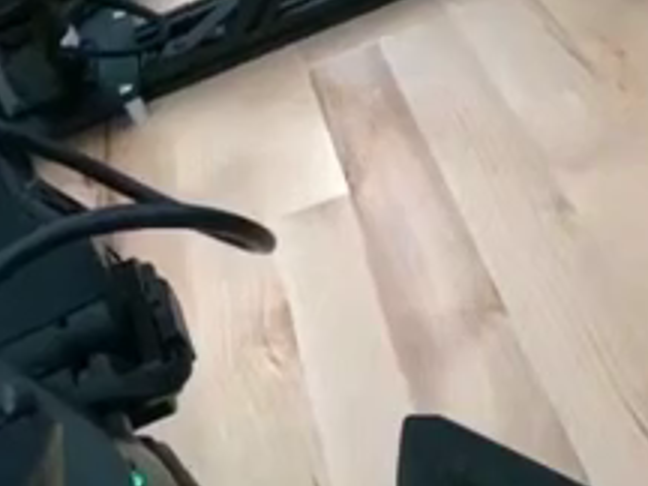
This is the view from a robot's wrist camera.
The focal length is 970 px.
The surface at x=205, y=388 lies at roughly 18.1 in from the camera.
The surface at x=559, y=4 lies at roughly 23.6 in from the camera.
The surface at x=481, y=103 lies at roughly 21.9 in from the camera.
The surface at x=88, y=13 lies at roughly 27.1 in from the camera.
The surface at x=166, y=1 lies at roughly 29.0 in from the camera.
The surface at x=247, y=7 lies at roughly 25.6 in from the camera.
